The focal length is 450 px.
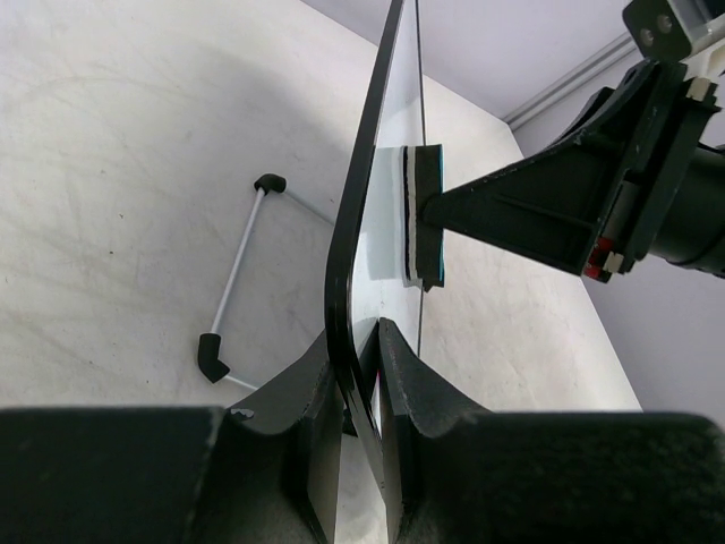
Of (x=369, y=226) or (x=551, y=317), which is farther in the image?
(x=551, y=317)

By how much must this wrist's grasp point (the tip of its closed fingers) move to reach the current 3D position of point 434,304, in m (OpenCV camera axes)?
(0.065, 0.006, 0.261)

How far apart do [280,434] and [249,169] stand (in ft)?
0.981

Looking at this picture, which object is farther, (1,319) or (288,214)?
(288,214)

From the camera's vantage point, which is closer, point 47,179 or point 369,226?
point 369,226

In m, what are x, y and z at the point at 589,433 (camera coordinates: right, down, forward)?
(0.017, 0.011, 0.033)

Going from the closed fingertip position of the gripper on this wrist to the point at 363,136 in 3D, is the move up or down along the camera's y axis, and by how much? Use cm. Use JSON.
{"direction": "up", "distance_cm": 6.0}

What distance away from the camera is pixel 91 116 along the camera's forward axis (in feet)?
0.803

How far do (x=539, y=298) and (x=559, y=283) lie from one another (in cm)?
10.8

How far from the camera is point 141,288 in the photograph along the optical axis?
0.224 m

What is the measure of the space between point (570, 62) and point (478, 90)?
0.185m

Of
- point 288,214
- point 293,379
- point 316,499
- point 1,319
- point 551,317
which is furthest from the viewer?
point 551,317

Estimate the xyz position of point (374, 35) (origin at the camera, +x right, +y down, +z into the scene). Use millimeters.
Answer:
(12, -319, 579)

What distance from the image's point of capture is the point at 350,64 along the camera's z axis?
502mm

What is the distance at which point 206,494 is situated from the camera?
0.031m

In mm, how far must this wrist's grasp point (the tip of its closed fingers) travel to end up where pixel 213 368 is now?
114

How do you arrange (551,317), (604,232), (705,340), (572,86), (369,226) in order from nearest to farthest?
(369,226), (604,232), (551,317), (705,340), (572,86)

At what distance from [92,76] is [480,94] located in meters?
0.687

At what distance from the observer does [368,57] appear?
0.546 metres

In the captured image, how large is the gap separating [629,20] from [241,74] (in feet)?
0.889

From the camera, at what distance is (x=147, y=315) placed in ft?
0.725

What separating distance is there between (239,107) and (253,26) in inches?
4.57

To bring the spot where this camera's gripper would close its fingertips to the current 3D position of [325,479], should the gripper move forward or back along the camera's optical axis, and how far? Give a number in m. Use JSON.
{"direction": "back", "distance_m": 0.073}

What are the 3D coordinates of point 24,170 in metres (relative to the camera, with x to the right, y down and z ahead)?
(-0.162, -0.051, 0.208)

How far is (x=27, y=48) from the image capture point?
9.27 inches

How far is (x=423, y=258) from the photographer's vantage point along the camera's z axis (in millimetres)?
234

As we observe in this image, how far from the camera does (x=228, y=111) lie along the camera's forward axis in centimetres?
32.6
